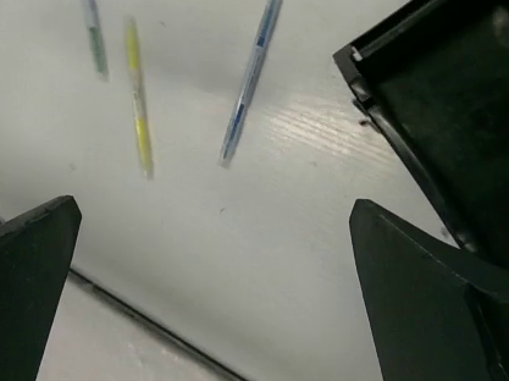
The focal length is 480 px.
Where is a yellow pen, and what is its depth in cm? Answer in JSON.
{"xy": [131, 36], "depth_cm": 45.0}
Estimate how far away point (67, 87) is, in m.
0.476
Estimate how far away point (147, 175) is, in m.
0.424
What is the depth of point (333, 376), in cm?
33.9
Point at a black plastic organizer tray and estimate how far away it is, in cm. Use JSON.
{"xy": [483, 81], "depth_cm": 31.9}
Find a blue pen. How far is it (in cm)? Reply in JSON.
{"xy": [275, 1], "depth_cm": 39.2}
